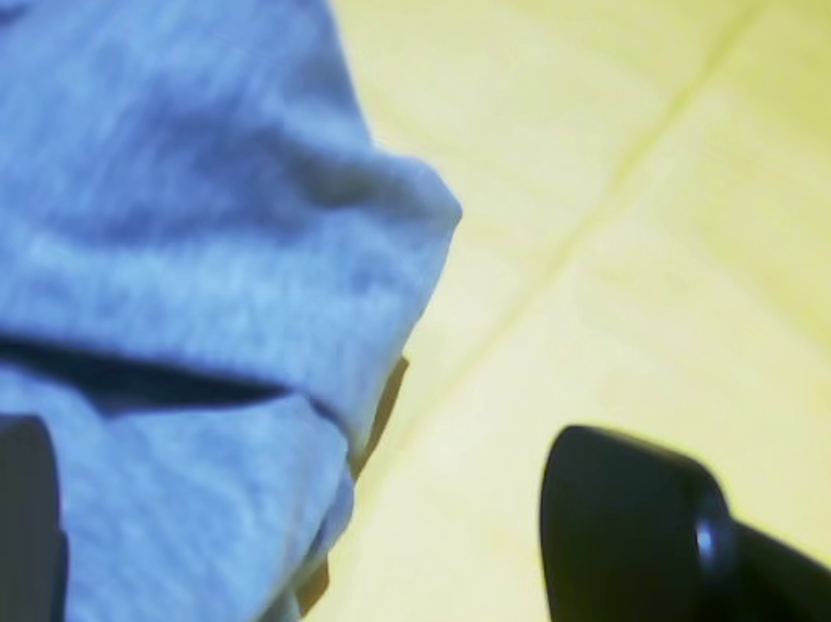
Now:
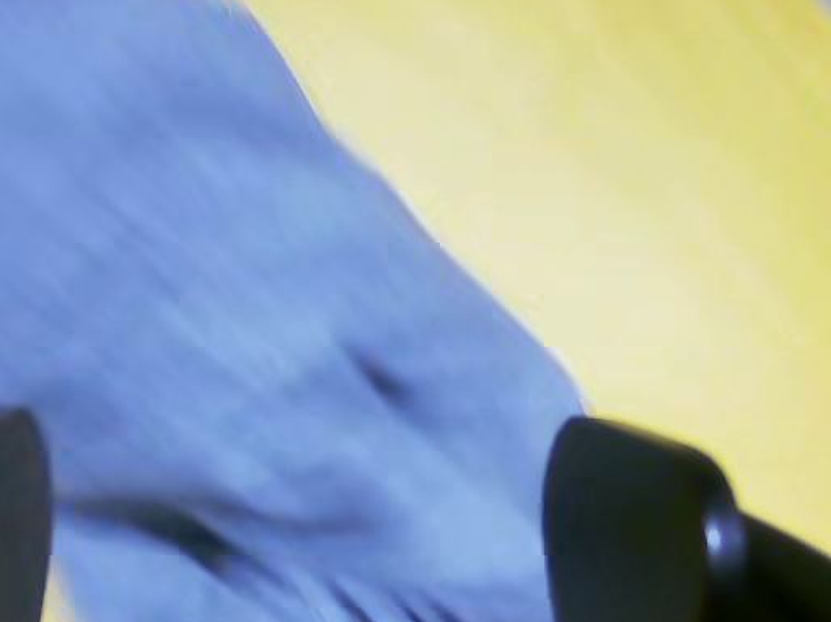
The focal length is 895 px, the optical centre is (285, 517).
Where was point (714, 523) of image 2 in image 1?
on the gripper
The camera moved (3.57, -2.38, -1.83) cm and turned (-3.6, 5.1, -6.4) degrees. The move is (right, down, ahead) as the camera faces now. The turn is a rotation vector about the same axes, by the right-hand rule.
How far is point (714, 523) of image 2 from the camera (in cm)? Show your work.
Match in image 1: it moves with the camera, so can't triangulate
Estimated depth ≈ 7.5 cm
